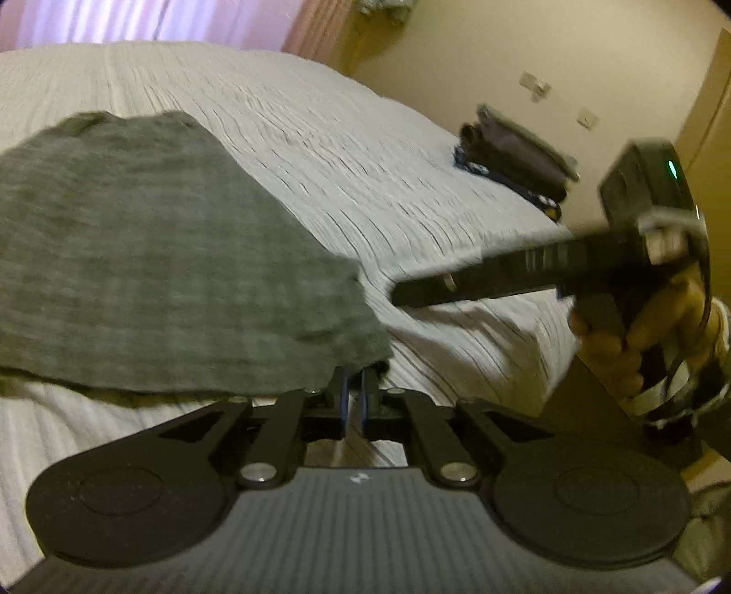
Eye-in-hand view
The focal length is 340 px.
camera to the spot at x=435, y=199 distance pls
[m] 0.438
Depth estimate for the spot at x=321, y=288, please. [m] 0.198
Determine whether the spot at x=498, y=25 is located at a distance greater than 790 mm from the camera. yep
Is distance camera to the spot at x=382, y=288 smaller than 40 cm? yep
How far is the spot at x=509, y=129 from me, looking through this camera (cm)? 68.1
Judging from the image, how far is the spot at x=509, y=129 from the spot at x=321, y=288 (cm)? 72.2
